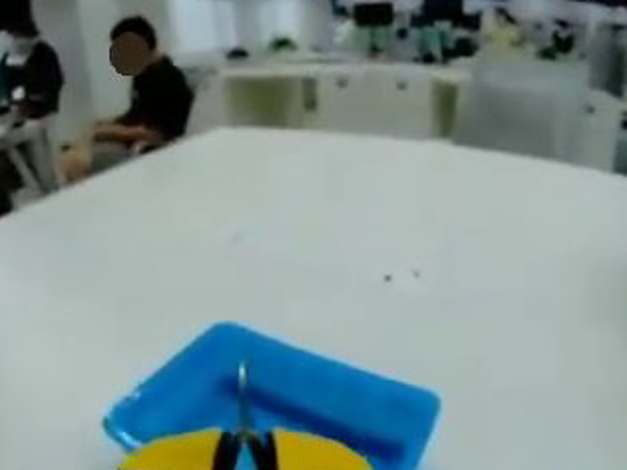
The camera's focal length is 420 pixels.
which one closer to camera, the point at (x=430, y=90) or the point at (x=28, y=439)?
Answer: the point at (x=28, y=439)
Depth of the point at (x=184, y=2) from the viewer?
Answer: approximately 430.4 centimeters
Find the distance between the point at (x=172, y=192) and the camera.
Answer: approximately 70.5 centimeters
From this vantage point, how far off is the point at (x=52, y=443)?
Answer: approximately 24.4 centimeters
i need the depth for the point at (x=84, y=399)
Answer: approximately 28.8 centimeters
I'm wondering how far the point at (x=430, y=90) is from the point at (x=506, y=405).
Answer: approximately 223.5 centimeters
